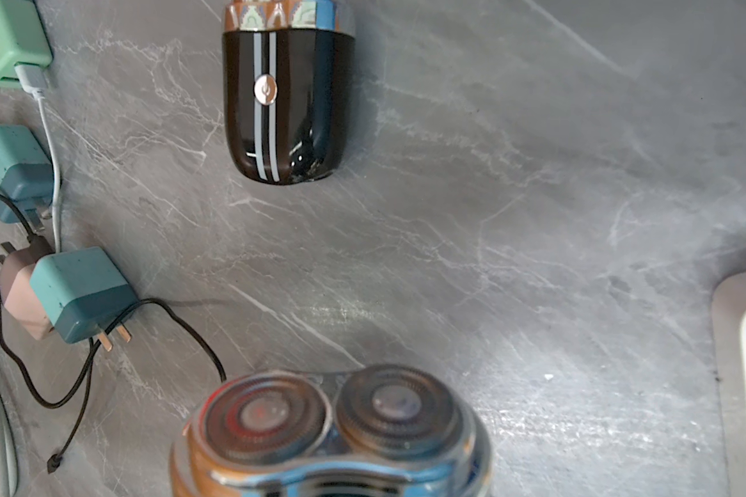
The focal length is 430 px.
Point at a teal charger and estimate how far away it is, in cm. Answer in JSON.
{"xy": [10, 164], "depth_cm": 26.0}
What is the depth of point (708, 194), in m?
0.14
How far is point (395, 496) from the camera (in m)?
0.07
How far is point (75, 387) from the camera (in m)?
0.30
